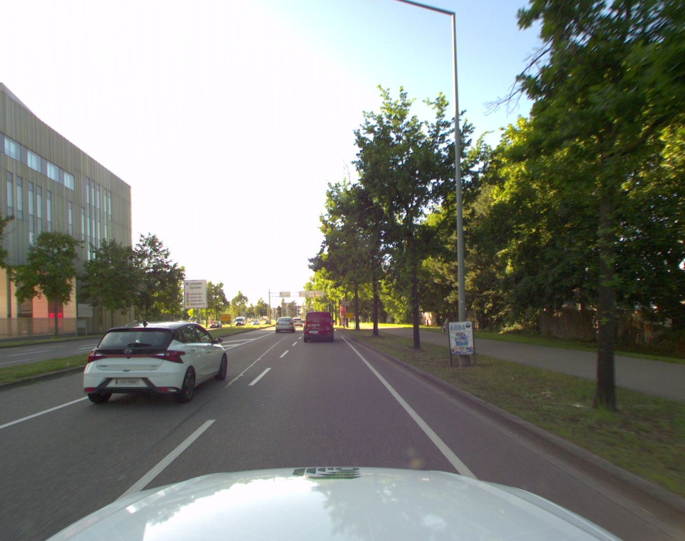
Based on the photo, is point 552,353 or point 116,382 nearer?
point 116,382

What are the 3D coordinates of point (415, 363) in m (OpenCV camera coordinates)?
(1.99, 2.54, 11.11)

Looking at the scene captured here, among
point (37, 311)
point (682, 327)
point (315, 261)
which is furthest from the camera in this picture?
point (37, 311)

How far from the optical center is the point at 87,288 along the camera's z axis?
134 feet

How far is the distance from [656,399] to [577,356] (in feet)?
18.0

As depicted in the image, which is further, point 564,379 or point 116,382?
point 564,379

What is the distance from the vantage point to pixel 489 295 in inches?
1208

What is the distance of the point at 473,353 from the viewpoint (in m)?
13.2

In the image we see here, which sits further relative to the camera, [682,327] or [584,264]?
[682,327]

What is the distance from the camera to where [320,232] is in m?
35.0

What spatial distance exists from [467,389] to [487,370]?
2.49 m

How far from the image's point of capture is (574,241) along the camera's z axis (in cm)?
1408

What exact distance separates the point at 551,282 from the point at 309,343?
11.7 m

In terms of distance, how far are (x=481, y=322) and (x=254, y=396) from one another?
3624 cm

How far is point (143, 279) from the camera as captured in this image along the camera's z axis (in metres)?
51.6

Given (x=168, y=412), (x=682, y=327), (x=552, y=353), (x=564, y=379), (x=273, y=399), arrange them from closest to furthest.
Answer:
(x=168, y=412) → (x=273, y=399) → (x=564, y=379) → (x=552, y=353) → (x=682, y=327)

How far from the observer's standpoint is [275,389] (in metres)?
8.03

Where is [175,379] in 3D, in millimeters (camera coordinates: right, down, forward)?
(-2744, 1752, 6347)

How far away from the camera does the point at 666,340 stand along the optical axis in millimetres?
19252

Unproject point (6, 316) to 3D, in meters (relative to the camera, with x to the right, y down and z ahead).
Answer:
(-33.38, 4.46, 38.31)

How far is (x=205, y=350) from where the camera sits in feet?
26.7

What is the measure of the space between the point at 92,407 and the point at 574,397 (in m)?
7.93

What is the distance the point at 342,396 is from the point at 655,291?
36.4ft
